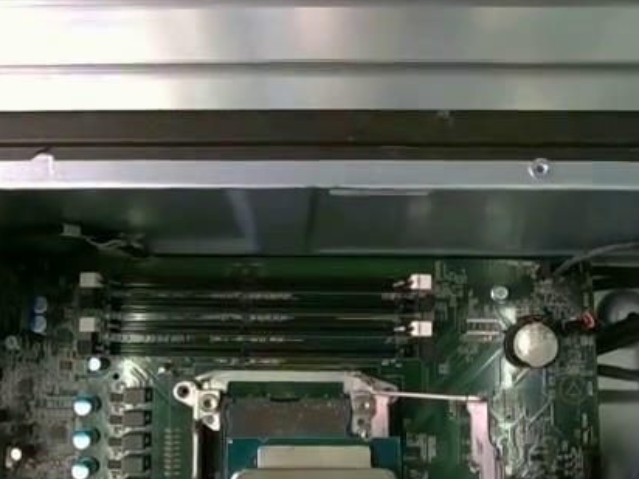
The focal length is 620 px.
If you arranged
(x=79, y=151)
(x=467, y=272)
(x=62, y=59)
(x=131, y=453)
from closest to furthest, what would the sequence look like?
(x=79, y=151)
(x=131, y=453)
(x=467, y=272)
(x=62, y=59)

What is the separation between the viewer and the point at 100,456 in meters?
0.27

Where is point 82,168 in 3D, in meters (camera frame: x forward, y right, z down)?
(0.141, -0.055, -0.017)

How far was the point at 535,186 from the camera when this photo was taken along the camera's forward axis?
146 millimetres

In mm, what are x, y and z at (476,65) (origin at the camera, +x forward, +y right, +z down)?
(332, 81, -89)

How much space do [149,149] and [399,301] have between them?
6.63 inches

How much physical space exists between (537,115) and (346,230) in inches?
4.11

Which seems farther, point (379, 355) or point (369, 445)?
point (379, 355)

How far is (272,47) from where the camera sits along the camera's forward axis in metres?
0.33

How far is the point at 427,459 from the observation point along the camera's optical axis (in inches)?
10.86

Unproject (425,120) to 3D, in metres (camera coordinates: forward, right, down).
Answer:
(0.146, 0.024, -0.027)

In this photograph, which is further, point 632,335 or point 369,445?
point 632,335

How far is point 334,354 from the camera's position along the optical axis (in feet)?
0.92

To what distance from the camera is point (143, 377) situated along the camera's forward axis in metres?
0.28

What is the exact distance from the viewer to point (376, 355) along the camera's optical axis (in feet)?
0.92

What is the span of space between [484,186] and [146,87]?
8.99 inches

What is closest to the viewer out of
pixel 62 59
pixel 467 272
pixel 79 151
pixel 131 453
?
pixel 79 151

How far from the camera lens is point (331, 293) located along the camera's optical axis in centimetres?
28.7

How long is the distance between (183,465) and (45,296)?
0.10 metres

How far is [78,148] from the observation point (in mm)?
142

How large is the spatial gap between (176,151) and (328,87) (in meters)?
0.20

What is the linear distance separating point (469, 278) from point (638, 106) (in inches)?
5.15

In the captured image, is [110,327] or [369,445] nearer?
[369,445]
